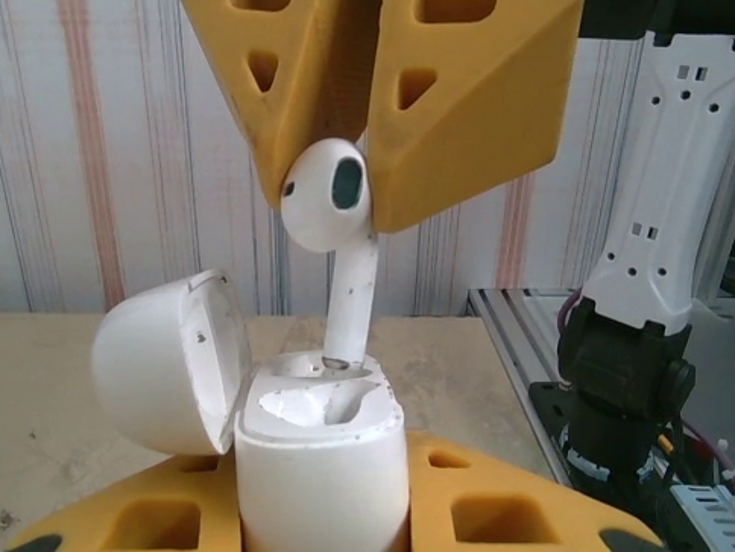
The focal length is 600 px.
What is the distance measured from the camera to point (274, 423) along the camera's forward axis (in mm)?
68

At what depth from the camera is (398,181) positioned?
80 millimetres

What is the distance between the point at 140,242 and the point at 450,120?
0.744 meters

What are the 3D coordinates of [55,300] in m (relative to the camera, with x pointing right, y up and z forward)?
(-0.426, -0.033, 0.781)

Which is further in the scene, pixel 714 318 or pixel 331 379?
pixel 714 318

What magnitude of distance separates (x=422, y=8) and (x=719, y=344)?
0.759m

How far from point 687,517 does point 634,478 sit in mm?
42

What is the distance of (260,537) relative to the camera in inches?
2.59

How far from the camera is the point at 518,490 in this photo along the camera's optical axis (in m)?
0.074

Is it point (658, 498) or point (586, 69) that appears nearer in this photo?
point (658, 498)

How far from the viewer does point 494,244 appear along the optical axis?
788 millimetres

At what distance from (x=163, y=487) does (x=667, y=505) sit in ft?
1.645

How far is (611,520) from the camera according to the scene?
69 mm

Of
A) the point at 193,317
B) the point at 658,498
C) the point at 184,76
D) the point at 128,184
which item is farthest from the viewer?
the point at 128,184

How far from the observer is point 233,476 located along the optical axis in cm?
7.6

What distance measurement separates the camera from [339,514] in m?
0.065

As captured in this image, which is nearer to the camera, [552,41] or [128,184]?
[552,41]

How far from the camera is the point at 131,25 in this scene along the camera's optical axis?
642mm

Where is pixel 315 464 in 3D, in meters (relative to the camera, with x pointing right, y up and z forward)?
(-0.006, -0.020, 0.063)

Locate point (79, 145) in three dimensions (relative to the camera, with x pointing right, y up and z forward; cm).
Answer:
(-35.2, 16.0, 69.5)

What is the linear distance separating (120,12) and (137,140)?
5.73 inches

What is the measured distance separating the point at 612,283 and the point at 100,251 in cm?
61.3

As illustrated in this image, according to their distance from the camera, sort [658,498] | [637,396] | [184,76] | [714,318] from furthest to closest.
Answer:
[714,318] → [184,76] → [658,498] → [637,396]
